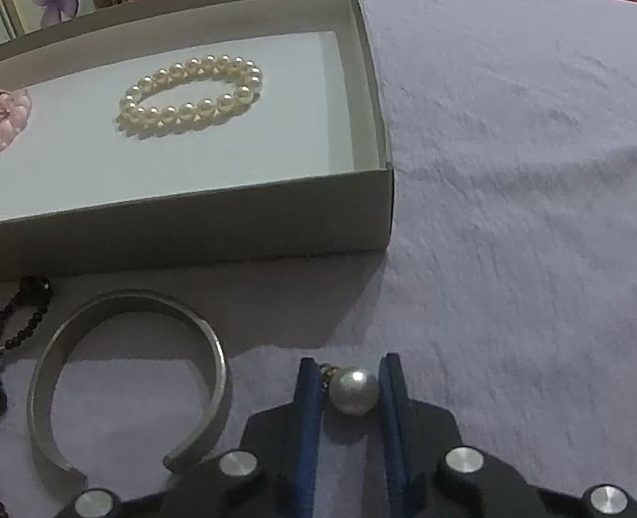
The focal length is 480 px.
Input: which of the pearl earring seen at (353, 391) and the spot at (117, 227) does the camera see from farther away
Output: The spot at (117, 227).
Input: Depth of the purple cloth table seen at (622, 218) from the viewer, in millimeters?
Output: 157 millimeters.
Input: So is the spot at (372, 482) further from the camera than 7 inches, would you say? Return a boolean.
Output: False
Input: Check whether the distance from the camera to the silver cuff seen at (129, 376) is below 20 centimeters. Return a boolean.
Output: True
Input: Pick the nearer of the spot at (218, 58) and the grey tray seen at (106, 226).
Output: The grey tray seen at (106, 226).
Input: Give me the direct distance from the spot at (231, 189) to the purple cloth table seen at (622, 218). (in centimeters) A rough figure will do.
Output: 15 centimeters.
